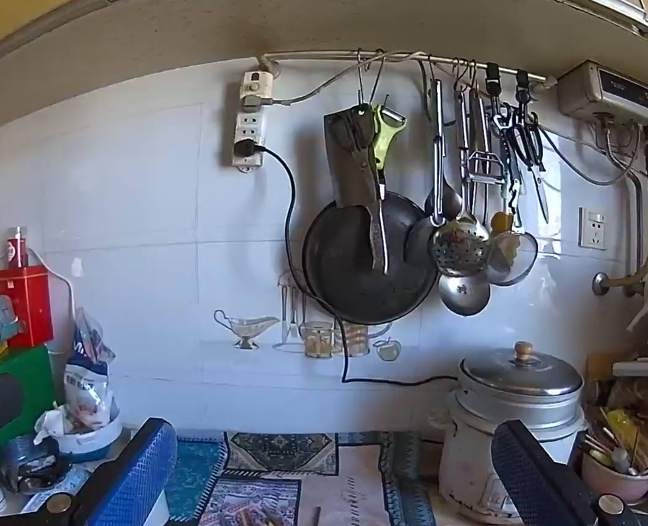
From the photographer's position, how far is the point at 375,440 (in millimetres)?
709

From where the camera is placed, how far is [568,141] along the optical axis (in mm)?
648

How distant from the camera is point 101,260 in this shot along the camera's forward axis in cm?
72.7

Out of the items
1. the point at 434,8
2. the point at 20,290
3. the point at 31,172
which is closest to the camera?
the point at 434,8

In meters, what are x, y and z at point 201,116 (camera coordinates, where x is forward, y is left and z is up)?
(0.695, 0.245, 0.304)

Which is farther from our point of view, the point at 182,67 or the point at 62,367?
the point at 62,367

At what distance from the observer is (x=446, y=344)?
0.699m

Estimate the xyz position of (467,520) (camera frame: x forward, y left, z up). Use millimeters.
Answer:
(500, -250, -437)

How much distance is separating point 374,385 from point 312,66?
647 millimetres

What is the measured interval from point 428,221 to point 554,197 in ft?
1.046

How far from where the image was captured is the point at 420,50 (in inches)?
24.19

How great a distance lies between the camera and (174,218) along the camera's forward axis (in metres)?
0.712

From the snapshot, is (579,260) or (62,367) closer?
(579,260)

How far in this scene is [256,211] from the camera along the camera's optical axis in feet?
2.303

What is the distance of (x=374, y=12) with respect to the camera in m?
0.500

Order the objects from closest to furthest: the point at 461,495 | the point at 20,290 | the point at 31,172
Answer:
the point at 461,495
the point at 20,290
the point at 31,172

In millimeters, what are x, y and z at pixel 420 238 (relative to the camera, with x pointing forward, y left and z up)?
(609, -159, 43)

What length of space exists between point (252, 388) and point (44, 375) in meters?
0.515

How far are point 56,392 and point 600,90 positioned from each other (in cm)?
136.9

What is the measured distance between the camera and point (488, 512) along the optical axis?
1.527ft

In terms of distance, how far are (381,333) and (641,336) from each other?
24.81 inches

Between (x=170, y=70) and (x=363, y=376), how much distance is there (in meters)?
0.767

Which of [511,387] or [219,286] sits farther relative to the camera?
[219,286]
